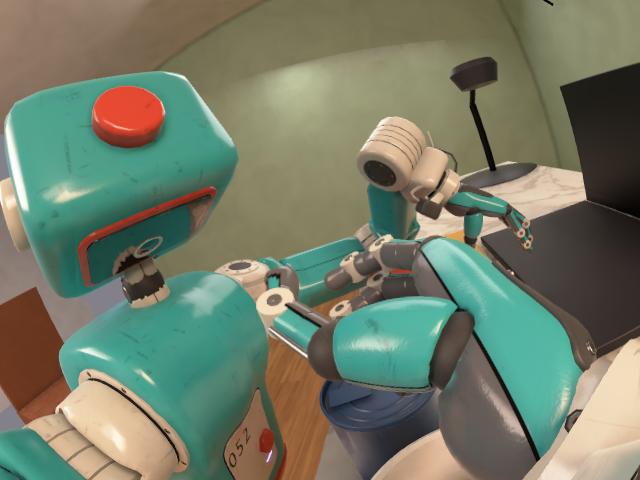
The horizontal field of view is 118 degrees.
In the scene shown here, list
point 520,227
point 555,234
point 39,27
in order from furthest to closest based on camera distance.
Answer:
point 39,27 → point 555,234 → point 520,227

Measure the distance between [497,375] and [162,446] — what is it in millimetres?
205

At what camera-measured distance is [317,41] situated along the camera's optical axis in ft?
7.48

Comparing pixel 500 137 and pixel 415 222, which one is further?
pixel 500 137

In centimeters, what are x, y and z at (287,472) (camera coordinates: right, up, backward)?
(-12.4, -88.7, -95.6)

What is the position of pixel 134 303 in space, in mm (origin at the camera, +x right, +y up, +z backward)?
(-146, -50, -213)

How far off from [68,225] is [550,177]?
952 mm

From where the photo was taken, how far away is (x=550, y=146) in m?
2.10

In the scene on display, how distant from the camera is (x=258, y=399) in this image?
29.0 centimetres

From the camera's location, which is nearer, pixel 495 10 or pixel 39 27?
pixel 39 27

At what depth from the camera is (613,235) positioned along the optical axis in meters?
0.28

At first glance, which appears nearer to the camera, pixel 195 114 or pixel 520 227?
pixel 195 114

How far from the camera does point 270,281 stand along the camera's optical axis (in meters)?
0.10

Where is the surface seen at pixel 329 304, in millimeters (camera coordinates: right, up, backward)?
(74, -503, -2394)

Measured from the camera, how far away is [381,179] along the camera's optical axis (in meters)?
0.30

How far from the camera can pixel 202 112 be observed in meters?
0.19

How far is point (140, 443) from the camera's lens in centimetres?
14.0

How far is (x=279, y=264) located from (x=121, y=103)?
0.29 metres

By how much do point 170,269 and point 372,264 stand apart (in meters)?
3.58

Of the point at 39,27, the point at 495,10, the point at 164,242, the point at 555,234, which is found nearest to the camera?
the point at 164,242

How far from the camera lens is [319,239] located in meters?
2.78

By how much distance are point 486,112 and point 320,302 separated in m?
2.49

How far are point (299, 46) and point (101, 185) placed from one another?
8.983ft
